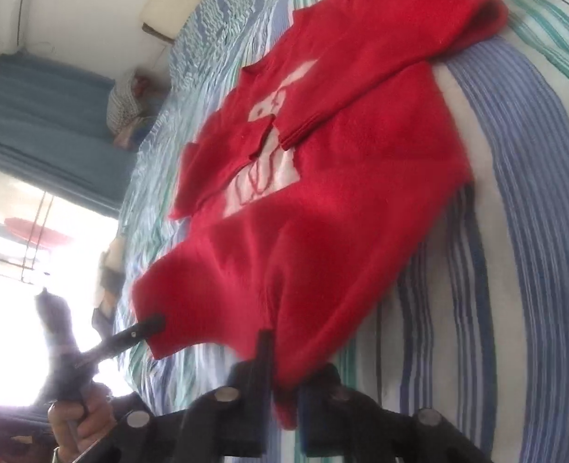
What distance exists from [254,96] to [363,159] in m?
0.229

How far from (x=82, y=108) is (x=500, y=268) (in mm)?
2637

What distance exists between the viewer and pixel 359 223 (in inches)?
4.57

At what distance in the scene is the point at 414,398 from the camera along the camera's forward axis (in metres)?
0.100

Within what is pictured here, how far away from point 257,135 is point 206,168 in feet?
0.328

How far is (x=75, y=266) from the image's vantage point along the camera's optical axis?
1982mm

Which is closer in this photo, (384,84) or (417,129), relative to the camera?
(417,129)

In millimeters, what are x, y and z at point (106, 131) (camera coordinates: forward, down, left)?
(1899, -855, 1423)

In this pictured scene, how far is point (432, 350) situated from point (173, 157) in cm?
62.3

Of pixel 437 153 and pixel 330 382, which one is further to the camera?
pixel 437 153

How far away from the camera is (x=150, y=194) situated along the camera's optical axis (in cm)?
68.9

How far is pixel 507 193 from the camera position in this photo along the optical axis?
9.5 cm

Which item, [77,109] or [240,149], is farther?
[77,109]

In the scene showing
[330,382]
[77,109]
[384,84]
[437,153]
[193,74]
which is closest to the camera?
[330,382]

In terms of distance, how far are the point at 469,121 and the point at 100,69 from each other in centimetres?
277.1

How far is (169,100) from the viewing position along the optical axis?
1.246 m

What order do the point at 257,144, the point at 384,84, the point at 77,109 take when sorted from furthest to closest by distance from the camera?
the point at 77,109, the point at 257,144, the point at 384,84

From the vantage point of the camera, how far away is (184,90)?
3.222 ft

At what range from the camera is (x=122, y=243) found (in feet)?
2.727

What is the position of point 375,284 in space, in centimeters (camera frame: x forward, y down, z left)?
(10.1, 1.9, -3.4)

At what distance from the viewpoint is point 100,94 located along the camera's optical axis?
1.880 metres

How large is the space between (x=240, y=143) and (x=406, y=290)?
0.249 meters

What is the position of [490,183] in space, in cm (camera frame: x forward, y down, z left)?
(10.2, -2.4, -9.1)
